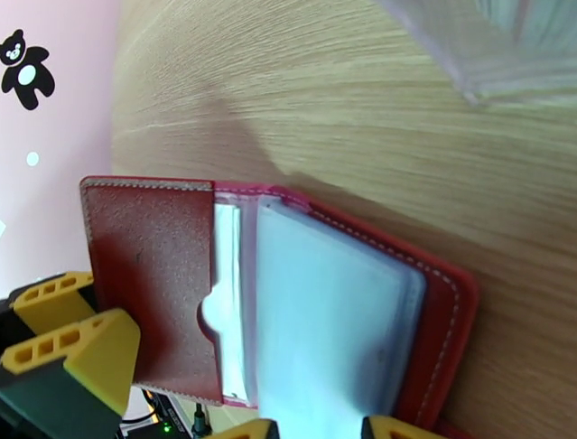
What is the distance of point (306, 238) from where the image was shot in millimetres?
103

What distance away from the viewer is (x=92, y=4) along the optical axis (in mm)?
468

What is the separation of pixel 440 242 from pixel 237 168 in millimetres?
98

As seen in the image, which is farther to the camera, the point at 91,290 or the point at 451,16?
the point at 91,290

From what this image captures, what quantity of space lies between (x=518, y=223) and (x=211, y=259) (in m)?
0.100

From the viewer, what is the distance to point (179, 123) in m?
0.218

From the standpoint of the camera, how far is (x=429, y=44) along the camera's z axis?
7.3cm

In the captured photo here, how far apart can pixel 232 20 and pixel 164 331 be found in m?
0.135

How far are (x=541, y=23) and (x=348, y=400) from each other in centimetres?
10.4

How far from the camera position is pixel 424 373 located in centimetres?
7.8

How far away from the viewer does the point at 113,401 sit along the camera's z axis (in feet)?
0.403

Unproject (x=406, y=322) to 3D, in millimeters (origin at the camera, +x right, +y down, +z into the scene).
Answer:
(26, 23, 79)

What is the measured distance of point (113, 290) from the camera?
146 mm

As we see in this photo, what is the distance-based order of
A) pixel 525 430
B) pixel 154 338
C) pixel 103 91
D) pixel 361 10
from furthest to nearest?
pixel 103 91 > pixel 154 338 > pixel 361 10 > pixel 525 430

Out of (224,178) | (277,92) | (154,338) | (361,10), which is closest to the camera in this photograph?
(361,10)

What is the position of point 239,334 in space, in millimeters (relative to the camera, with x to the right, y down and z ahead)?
(-19, 43, 138)

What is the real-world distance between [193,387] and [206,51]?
0.525 feet

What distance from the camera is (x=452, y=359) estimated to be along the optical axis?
0.074 meters

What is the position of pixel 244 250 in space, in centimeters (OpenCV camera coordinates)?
(-1.5, 1.0, 12.7)

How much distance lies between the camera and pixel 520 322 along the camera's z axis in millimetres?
63

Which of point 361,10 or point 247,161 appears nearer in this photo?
point 361,10

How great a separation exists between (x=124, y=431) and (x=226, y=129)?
0.385 m

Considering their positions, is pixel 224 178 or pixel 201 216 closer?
pixel 201 216
